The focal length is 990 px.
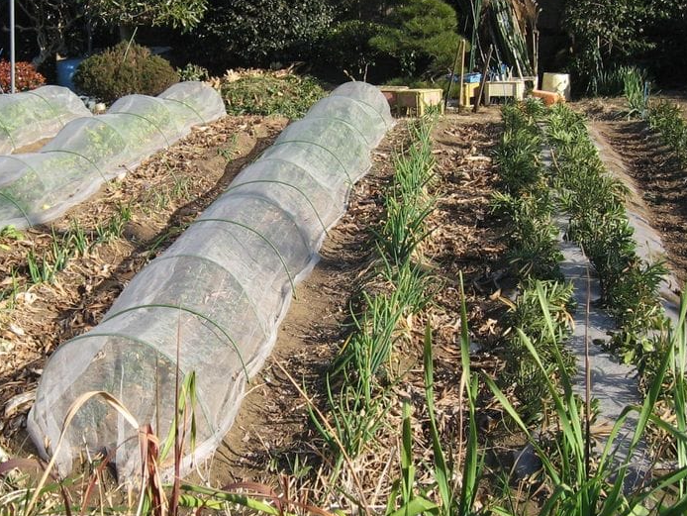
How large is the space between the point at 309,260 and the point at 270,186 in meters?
0.62

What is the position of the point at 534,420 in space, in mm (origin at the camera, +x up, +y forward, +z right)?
(-633, 3969, 738)

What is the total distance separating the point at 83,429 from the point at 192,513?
110cm

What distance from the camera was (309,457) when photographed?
3.97 m

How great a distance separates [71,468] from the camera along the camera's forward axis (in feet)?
12.6

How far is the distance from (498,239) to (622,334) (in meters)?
1.75

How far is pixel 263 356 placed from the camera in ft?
15.6

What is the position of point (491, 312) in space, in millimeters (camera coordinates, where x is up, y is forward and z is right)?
(-288, 5372, 780)

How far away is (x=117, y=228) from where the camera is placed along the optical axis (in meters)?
6.61

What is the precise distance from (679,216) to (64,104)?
625 cm

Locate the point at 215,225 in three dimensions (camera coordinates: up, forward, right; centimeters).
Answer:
(18, 539, -70)

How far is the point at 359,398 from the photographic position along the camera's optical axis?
4.05 m

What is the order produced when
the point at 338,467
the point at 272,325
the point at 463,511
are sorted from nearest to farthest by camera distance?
the point at 463,511
the point at 338,467
the point at 272,325

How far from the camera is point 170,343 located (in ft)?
13.5

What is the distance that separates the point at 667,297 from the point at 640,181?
301cm

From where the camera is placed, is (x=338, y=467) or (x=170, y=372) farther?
(x=170, y=372)

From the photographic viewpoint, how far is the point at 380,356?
433cm

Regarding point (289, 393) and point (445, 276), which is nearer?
point (289, 393)

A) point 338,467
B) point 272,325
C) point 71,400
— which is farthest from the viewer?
point 272,325

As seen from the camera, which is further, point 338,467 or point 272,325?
point 272,325

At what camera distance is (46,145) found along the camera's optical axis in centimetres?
863

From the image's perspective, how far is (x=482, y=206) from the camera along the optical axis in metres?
7.20

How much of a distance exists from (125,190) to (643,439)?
16.9ft
